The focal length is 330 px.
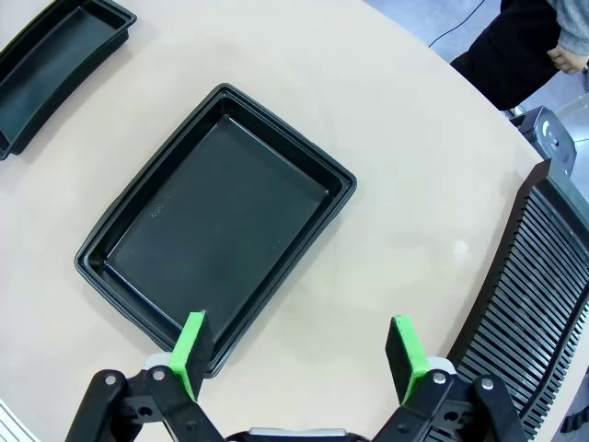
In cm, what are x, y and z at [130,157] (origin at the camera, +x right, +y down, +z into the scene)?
(-14.3, -6.3, 25.7)

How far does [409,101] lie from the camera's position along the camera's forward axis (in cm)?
30.8

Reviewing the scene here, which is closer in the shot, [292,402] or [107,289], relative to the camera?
[107,289]

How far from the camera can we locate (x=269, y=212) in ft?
0.873

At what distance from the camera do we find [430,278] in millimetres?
283

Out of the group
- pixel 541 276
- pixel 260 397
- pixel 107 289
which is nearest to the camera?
pixel 107 289

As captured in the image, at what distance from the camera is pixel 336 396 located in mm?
254

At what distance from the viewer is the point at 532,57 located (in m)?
0.764

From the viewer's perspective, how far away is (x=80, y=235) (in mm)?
240

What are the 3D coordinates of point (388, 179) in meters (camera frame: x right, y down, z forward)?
(0.086, -0.047, 0.290)

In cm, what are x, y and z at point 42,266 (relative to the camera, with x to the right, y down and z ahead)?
(-22.3, 3.2, 23.0)

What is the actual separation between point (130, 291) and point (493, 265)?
33.8 cm

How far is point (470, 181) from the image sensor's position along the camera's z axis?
0.306 m

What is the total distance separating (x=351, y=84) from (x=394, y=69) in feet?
0.195

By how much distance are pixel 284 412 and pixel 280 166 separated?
0.683ft

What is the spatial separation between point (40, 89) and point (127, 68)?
10.6 centimetres

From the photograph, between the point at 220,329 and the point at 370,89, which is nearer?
the point at 220,329

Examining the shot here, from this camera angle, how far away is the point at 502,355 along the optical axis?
0.260m

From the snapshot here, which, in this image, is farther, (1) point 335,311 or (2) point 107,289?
(1) point 335,311

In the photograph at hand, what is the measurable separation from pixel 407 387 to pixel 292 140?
0.201 metres

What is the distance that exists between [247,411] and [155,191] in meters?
0.195

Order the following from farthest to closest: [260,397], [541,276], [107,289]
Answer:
[541,276] → [260,397] → [107,289]

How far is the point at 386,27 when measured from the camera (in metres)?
0.323
